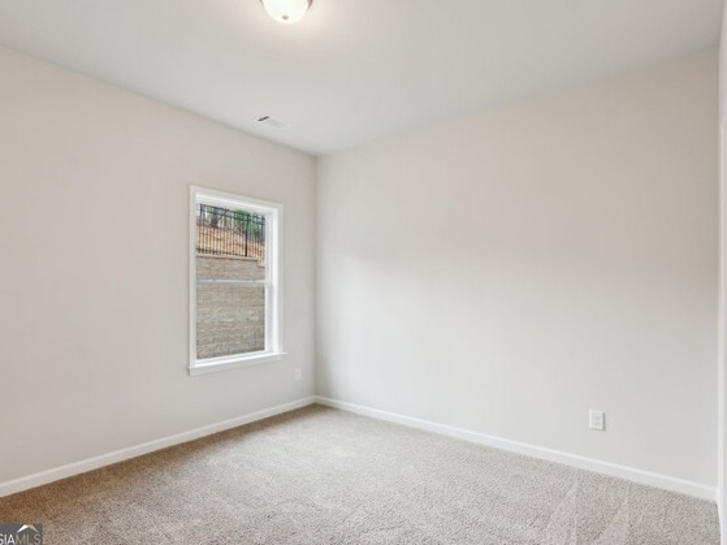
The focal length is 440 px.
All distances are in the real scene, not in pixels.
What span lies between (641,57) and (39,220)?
152 inches

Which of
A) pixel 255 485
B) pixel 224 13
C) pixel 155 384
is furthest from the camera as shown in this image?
pixel 155 384

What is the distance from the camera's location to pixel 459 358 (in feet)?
11.8

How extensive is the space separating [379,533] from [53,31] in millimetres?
3234

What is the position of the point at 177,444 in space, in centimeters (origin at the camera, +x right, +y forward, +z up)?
(-145, 348, -134)

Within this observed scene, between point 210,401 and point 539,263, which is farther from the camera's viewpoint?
point 210,401

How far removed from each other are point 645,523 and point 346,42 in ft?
10.2

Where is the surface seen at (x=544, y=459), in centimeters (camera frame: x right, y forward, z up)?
(129, 311, -134)

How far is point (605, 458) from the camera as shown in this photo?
9.43 ft

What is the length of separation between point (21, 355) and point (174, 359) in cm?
99

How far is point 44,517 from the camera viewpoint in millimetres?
2417

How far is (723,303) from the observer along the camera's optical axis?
2.21 m

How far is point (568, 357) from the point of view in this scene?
119 inches

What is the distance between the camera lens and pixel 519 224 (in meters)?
3.27

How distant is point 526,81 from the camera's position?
9.80 ft

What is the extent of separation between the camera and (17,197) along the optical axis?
8.95 ft

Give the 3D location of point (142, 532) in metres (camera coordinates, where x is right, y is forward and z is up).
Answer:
(-1.12, 2.26, -1.32)

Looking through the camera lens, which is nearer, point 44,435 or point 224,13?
point 224,13

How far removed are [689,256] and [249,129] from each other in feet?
11.4

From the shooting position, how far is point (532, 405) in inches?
125

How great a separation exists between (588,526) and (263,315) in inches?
121

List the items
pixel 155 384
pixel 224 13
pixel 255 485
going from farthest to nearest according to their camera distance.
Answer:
pixel 155 384 > pixel 255 485 > pixel 224 13

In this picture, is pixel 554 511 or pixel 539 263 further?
pixel 539 263
